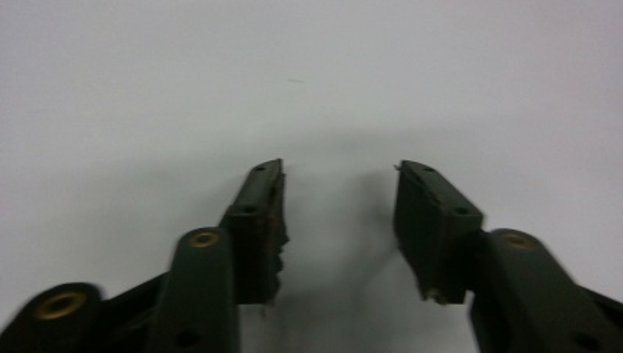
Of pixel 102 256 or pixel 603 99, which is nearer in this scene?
pixel 102 256

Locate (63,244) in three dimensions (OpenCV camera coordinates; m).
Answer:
(-0.083, 0.023, 0.106)

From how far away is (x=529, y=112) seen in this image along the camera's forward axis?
0.433 feet

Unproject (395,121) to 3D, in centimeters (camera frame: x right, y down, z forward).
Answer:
(3.4, -2.2, 12.9)

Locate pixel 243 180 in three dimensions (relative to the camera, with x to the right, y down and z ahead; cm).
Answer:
(-2.6, 0.1, 11.9)

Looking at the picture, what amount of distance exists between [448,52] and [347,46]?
0.047 m

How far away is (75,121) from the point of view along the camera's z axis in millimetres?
126

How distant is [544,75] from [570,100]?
0.015 m

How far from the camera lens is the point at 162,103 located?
0.426ft

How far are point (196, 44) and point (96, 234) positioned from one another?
0.296ft

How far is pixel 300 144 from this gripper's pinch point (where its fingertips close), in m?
0.026

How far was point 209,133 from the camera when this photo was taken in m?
0.125

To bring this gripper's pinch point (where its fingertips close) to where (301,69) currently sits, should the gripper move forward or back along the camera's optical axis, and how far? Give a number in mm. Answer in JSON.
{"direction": "forward", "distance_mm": 26}

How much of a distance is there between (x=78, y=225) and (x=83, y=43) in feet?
0.289

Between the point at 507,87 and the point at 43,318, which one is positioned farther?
the point at 507,87

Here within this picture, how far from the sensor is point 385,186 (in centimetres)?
11.8

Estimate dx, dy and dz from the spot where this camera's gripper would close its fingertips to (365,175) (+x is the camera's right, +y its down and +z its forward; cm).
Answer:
(1.0, -0.8, 0.5)

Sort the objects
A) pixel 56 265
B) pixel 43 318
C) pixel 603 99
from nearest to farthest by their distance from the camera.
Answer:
pixel 43 318, pixel 56 265, pixel 603 99

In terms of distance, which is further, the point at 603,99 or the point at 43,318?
the point at 603,99

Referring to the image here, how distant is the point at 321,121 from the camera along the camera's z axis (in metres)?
0.129

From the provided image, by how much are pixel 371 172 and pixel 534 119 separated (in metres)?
0.074

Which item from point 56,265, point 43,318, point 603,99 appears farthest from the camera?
point 603,99

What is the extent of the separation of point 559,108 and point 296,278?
0.129 m

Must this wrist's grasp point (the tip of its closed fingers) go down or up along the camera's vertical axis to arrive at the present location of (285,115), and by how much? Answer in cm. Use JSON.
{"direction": "up", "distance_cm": 3.2}

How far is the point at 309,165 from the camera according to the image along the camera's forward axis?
4.73 inches

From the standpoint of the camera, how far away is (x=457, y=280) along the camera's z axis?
73 millimetres

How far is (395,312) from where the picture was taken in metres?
0.101
